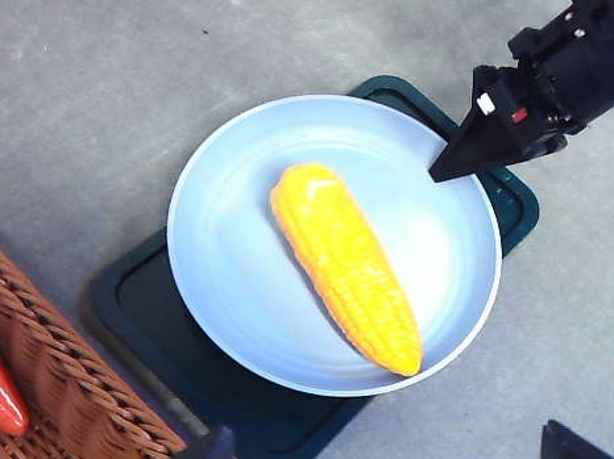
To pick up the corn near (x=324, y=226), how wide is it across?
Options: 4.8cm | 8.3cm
4.8cm
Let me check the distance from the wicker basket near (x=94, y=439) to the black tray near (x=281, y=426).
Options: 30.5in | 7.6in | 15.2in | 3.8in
3.8in
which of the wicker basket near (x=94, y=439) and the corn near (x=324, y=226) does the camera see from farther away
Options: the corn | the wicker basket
the corn
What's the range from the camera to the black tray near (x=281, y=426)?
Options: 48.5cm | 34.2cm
34.2cm
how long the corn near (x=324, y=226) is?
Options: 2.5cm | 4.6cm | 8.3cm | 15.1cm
15.1cm
